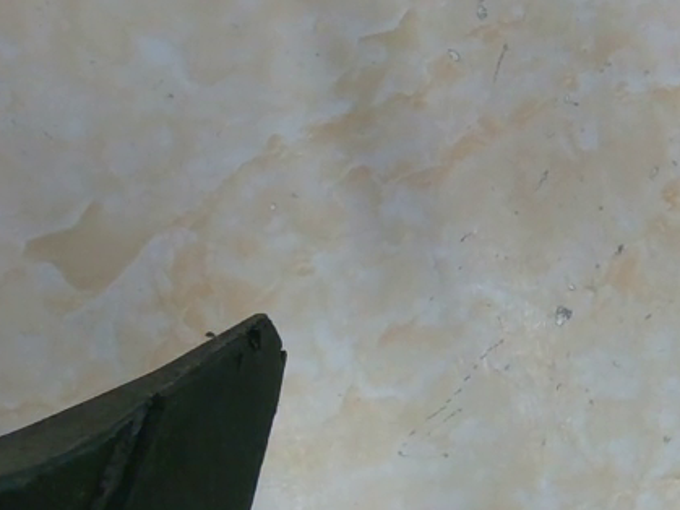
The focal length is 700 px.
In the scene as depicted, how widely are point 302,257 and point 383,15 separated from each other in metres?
0.108

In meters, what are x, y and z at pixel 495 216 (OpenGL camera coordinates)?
(0.071, 0.017, -0.312)

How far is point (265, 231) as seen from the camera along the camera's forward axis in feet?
0.972

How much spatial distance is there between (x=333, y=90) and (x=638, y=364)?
0.643 feet

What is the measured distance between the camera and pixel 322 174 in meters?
0.298

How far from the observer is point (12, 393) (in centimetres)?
28.5

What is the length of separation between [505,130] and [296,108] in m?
0.093

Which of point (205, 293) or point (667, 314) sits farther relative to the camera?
point (667, 314)

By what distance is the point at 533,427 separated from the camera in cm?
32.0

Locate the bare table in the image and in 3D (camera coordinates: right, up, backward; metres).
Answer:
(434, 98), at (0.041, 0.069, -0.304)

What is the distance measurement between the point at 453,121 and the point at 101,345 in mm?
168

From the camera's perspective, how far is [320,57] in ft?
0.971

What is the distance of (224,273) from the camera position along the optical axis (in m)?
0.295

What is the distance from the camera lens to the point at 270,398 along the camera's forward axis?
14.8 cm

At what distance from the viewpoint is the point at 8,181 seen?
0.922 feet

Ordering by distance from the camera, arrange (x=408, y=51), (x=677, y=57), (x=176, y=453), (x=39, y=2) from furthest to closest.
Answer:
(x=677, y=57), (x=408, y=51), (x=39, y=2), (x=176, y=453)

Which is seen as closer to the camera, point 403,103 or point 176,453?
point 176,453

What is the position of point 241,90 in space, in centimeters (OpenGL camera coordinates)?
(-3.8, 6.6, -29.2)
